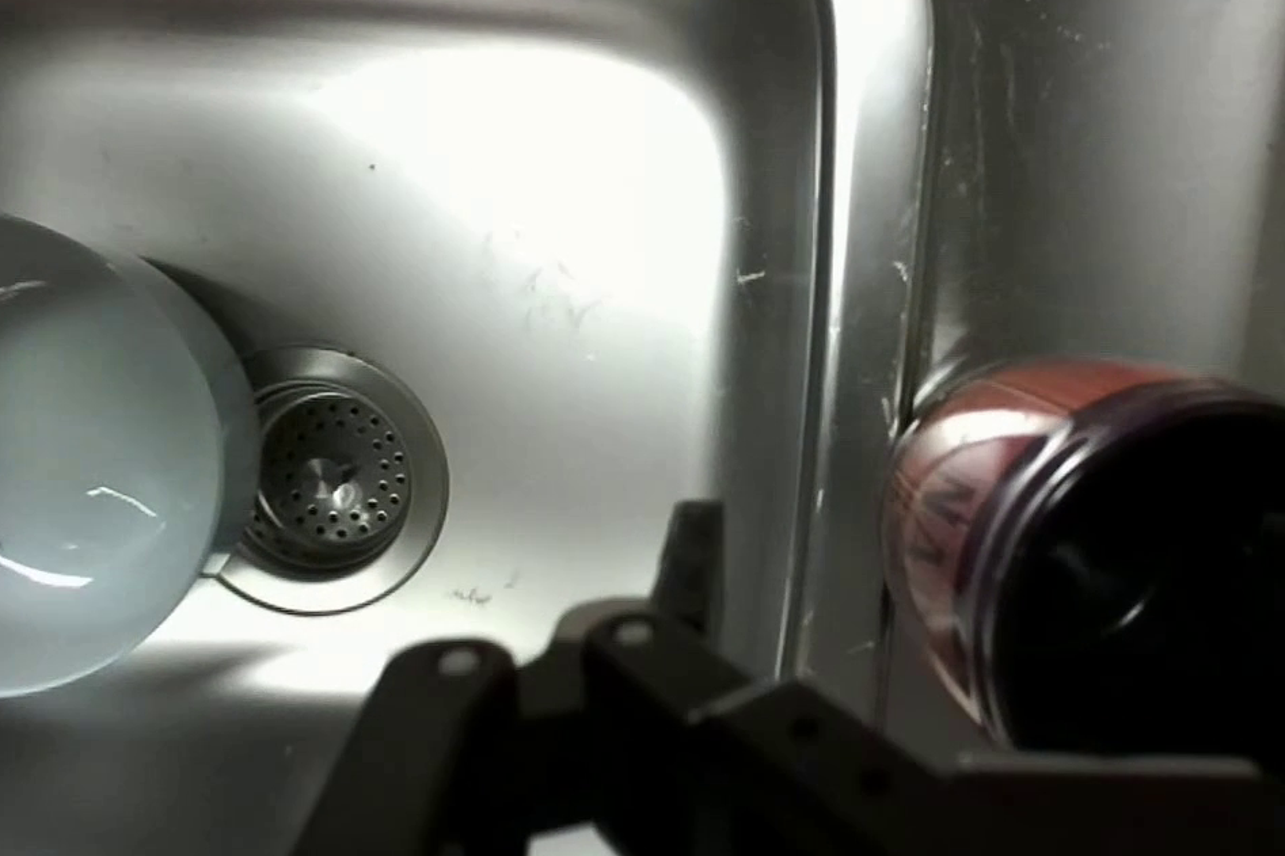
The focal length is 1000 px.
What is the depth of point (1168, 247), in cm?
30.0
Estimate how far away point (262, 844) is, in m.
0.436
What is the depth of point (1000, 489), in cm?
20.2
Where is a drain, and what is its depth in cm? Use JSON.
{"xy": [356, 472], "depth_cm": 43.6}
